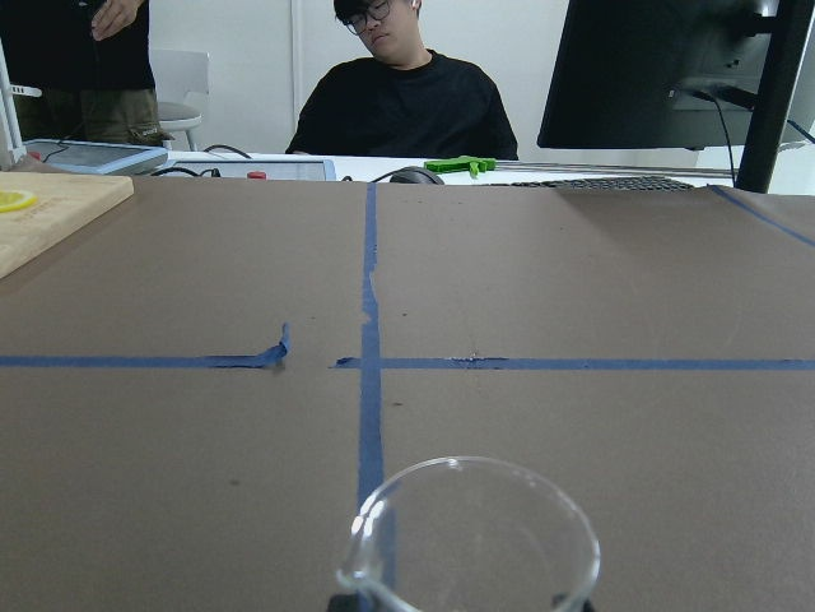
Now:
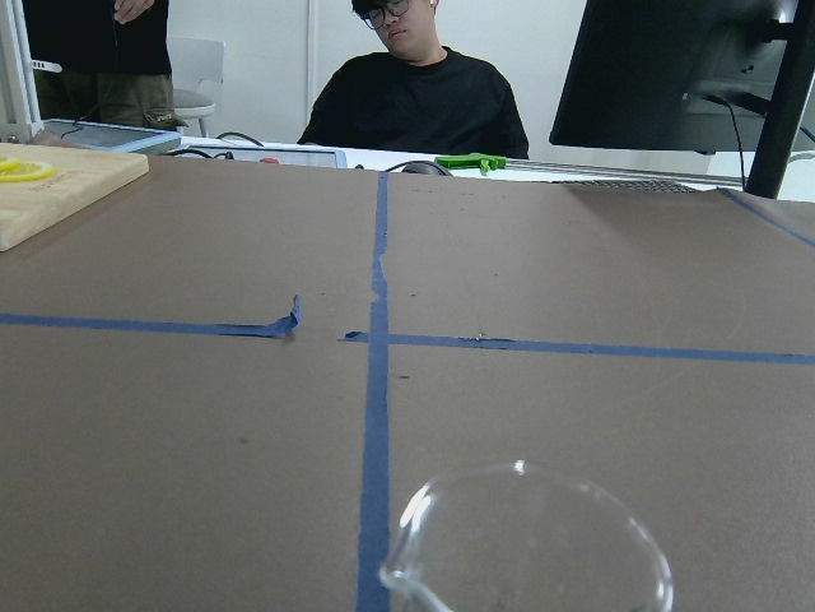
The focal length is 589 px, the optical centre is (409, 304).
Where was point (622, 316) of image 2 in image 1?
[617, 327]
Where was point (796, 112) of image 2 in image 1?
[783, 105]
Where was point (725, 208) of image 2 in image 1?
[717, 206]
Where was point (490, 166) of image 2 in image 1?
[480, 168]
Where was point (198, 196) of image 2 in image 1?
[184, 218]
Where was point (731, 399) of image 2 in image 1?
[731, 412]
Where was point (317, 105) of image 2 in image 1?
[304, 113]
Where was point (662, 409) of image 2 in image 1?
[661, 427]
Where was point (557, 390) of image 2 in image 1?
[553, 411]
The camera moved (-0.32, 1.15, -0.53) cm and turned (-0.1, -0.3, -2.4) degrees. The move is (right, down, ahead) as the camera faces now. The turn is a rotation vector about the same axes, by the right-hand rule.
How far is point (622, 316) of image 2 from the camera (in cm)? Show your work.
In image 1: (617, 327)
Lens distortion: small
With the camera's turn undone = (617, 327) rotated by (0.1, 0.3, 2.4) degrees = (619, 335)
Parallax in y = 335 - 316 = 19 px
Pixels from centre = 335 - 304 = 31 px
Depth = (focal length * move down - pixels from centre * move ahead) / parallax = (589 * 1.15 - 31 * (-0.53)) / 19 = (677.35 - (-16.43)) / 19 = 693.78 / 19 = 36.5 cm
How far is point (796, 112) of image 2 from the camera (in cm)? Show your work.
In image 1: (783, 105)
Lens distortion: small
With the camera's turn undone = (783, 105) rotated by (0.1, 0.3, 2.4) degrees = (796, 119)
Parallax in y = 119 - 112 = 7 px, too small to triangulate
Depth by eye ~ 71.8 cm
